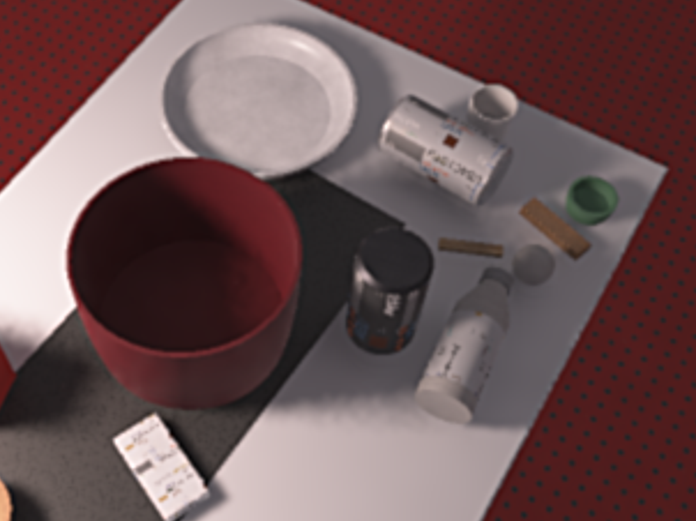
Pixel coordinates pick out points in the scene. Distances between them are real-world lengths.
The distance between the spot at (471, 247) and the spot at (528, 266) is 6.4 centimeters.
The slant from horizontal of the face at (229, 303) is 0°.
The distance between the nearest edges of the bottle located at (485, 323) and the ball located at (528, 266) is 1.4 centimeters.
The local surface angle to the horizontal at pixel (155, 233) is 83°.
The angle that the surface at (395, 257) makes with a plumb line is 90°.
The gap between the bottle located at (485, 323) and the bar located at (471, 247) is 3.6 centimeters.
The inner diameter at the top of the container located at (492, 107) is 4.5 centimeters.
